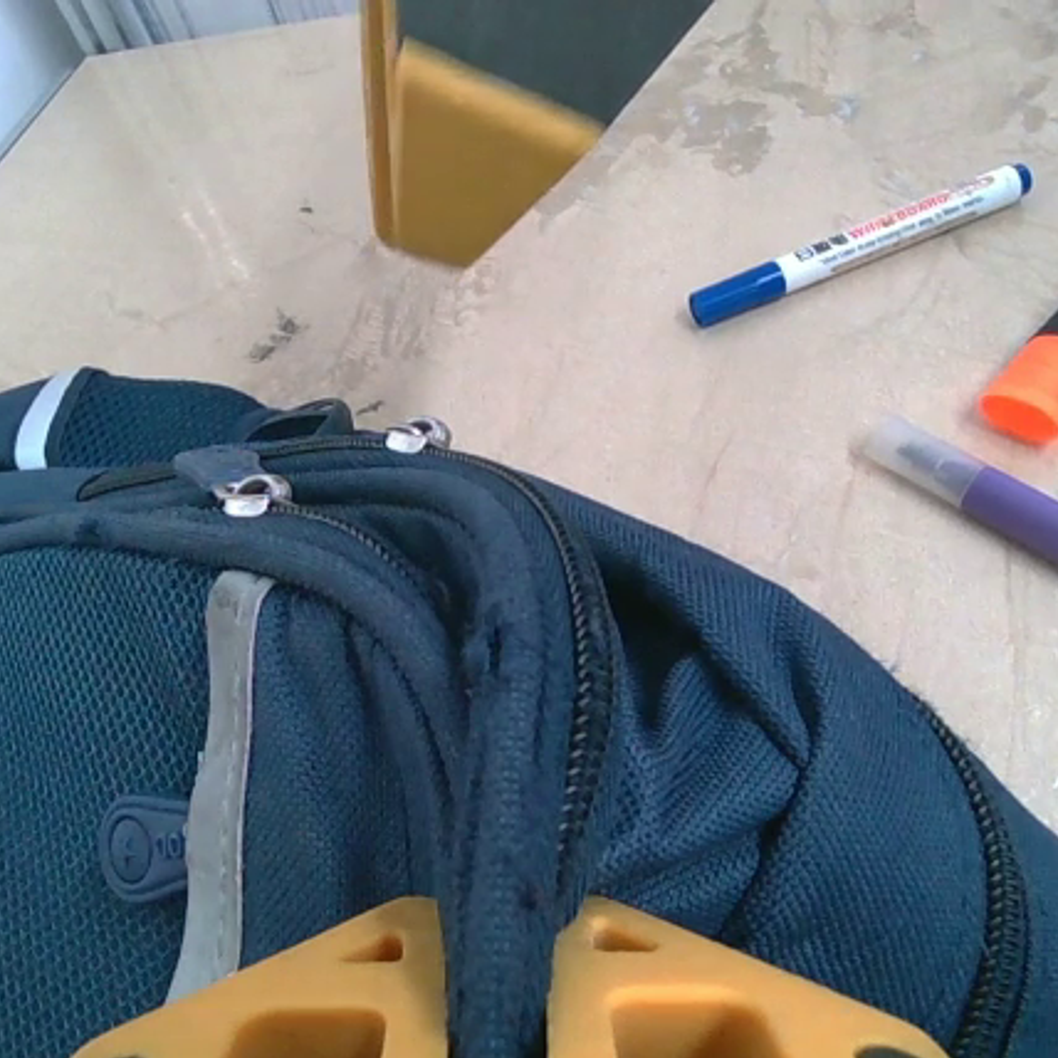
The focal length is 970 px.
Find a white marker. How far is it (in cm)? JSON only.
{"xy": [943, 211], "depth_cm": 35.7}
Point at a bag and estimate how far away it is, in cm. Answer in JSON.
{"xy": [117, 681], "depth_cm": 14.3}
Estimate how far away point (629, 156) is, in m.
0.443
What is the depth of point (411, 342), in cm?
39.9
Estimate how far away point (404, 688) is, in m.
0.120
